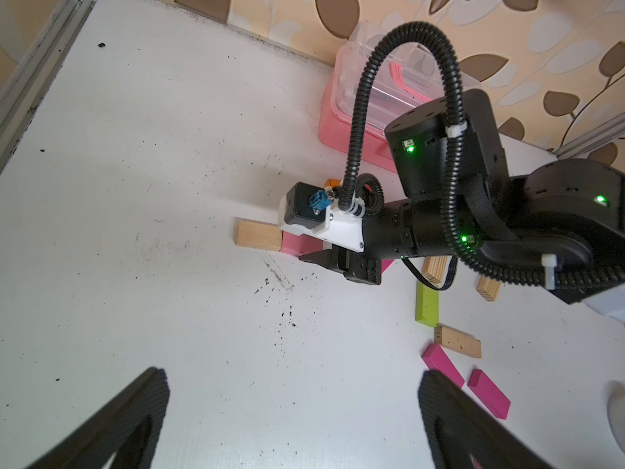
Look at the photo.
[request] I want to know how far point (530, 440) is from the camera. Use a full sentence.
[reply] The estimated depth of point (530, 440) from the camera is 40.8 cm.
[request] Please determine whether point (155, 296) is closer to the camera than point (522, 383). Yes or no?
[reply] yes
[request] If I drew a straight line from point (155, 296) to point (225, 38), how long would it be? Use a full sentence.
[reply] Measured point to point, point (155, 296) and point (225, 38) are 42.9 cm apart.
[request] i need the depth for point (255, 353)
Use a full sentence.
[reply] The distance from the camera to point (255, 353) is 30.1 cm.
